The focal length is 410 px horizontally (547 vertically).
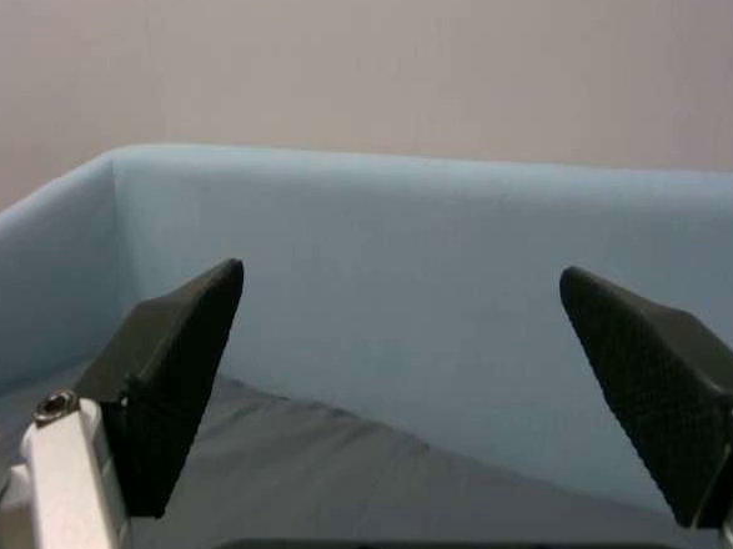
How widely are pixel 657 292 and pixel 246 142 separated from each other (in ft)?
2.639

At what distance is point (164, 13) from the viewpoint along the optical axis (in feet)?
3.047

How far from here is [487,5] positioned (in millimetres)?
683

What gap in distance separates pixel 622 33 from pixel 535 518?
56.6cm

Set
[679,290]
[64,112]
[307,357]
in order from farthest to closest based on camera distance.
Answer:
[64,112] → [307,357] → [679,290]

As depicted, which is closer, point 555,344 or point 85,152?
point 555,344

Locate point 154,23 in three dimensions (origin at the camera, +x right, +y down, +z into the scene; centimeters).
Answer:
(-49.7, -44.2, 94.6)

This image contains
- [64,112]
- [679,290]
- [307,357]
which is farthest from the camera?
[64,112]

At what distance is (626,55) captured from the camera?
0.625m

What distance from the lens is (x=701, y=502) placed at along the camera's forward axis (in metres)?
0.080

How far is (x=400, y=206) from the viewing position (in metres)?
0.695

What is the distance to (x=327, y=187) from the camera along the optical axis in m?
0.742

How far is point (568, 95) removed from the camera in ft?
2.174

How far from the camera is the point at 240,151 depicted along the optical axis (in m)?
0.835

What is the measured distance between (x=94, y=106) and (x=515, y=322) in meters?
1.126

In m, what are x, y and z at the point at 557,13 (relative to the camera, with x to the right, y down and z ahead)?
(0.307, -0.315, 0.648)

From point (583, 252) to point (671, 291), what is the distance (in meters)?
0.119

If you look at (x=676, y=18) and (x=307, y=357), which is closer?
(x=676, y=18)

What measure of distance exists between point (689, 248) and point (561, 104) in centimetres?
25.2

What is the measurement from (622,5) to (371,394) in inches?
25.05

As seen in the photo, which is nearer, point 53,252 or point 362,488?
point 362,488

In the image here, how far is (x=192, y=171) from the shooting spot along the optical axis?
33.83 inches

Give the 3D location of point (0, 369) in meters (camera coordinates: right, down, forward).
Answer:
(-0.734, 0.144, 0.805)
